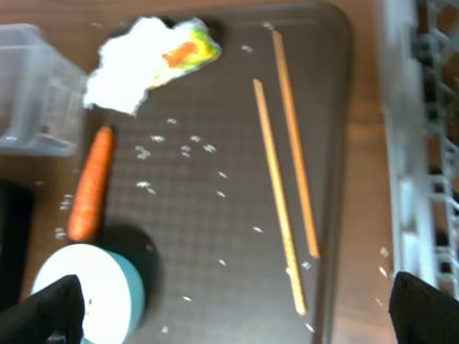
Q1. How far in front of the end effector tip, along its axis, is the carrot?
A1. I'd say 27.2 centimeters.

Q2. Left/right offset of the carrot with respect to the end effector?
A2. Just about 17.3 centimeters to the left.

